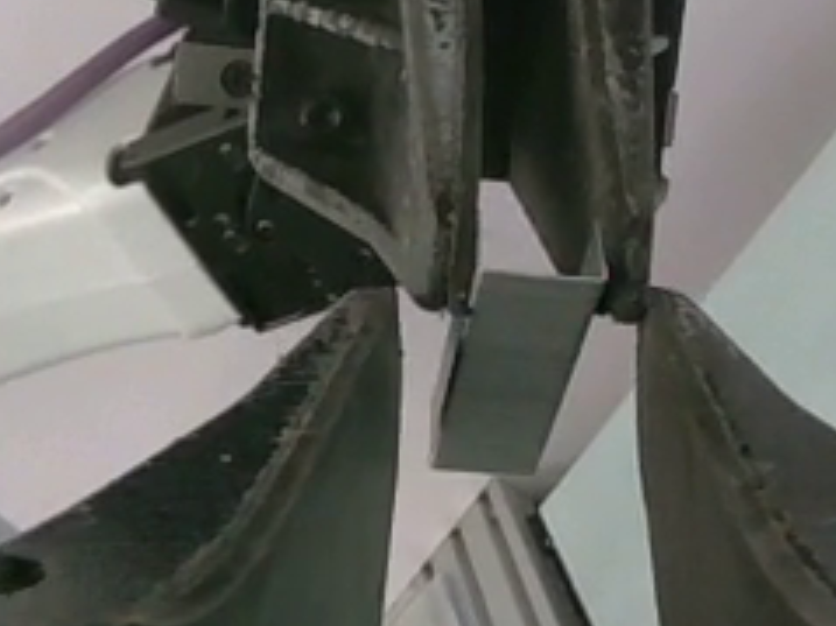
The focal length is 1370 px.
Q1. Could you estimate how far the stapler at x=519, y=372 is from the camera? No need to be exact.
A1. The depth of the stapler at x=519, y=372 is 15 cm.

